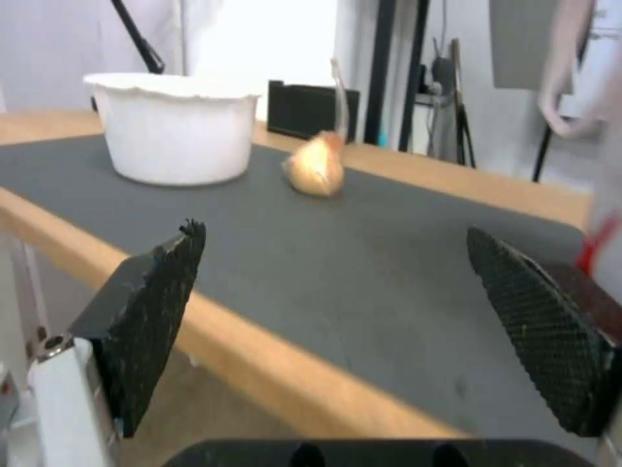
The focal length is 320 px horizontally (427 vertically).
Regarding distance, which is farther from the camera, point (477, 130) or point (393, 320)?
point (477, 130)

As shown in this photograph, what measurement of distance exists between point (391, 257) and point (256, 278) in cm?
14.2

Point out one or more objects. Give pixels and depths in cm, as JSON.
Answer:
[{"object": "small yellowish knotted plastic bag", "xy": [316, 170], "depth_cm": 42.8}]

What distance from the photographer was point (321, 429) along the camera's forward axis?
200 mm

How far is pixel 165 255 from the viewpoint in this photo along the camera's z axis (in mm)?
95

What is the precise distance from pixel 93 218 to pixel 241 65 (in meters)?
0.697

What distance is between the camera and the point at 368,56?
99.5 centimetres

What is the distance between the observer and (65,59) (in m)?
1.018

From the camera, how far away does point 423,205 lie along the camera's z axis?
462mm

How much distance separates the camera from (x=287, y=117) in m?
0.760

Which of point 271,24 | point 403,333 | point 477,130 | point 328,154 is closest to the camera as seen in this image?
point 403,333

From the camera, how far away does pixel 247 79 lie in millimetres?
940

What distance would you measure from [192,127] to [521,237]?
424mm

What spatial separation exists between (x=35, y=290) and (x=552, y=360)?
1210mm

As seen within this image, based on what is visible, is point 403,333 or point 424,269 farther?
point 424,269

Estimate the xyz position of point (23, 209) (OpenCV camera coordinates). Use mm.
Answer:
(-328, -20, 356)

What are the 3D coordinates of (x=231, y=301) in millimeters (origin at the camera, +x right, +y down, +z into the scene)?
(-65, 42, 255)

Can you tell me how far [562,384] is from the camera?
7.6 centimetres
